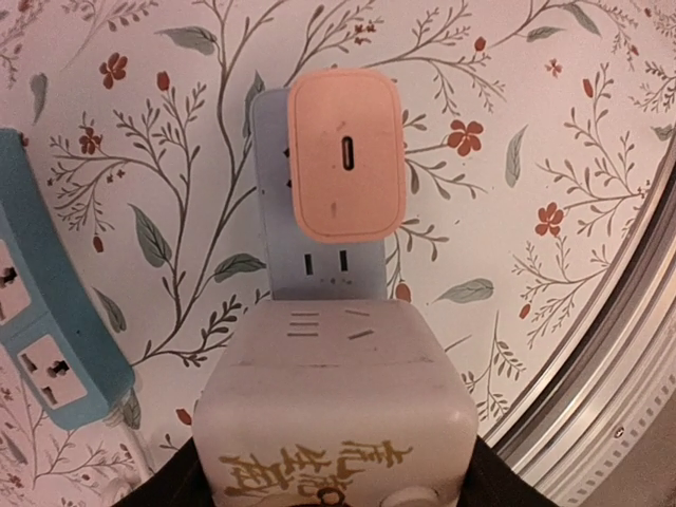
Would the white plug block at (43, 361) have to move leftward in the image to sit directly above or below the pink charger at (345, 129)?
No
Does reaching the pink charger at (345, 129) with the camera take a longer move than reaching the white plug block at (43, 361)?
No
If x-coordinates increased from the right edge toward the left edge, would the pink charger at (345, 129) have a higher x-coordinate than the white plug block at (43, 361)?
No
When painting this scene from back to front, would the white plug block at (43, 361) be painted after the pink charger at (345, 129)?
No
